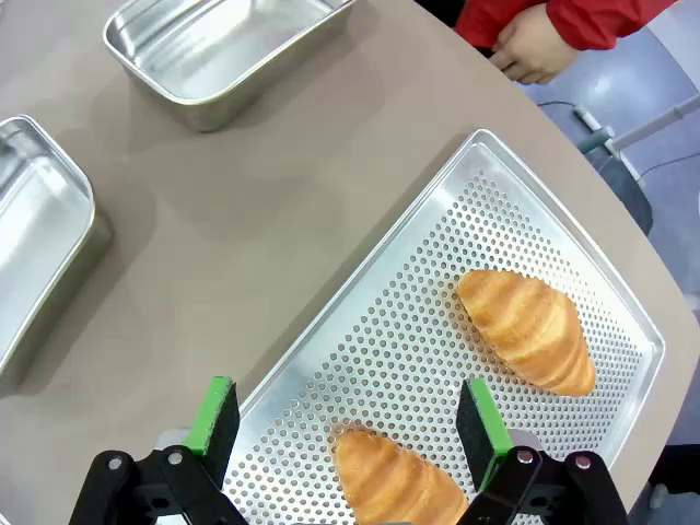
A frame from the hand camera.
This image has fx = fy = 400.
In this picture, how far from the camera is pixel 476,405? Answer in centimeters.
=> Roughly 11.5 cm.
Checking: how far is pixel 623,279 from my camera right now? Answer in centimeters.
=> Approximately 32.7 cm.
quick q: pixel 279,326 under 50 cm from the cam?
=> yes
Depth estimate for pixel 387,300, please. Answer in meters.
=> About 0.273 m from the camera.
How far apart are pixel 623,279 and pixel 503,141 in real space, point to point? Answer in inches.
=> The distance is about 7.2 in.
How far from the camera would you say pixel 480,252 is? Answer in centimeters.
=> Maybe 29.5 cm.
